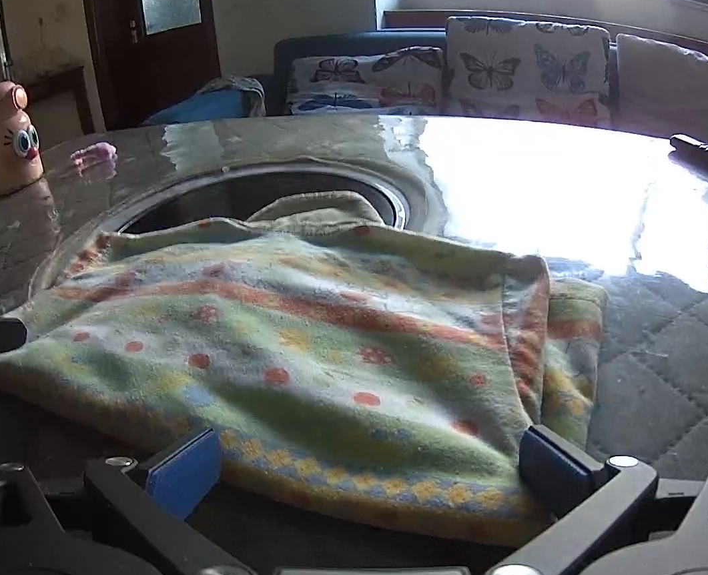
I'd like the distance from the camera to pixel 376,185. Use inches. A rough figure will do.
16 in
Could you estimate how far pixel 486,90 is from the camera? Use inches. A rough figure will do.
64 in
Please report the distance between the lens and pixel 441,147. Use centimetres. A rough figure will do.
49 cm
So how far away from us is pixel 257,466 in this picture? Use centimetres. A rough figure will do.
15 cm
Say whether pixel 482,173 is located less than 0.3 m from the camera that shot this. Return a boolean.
False
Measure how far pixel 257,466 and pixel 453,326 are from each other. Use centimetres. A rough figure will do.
10 cm
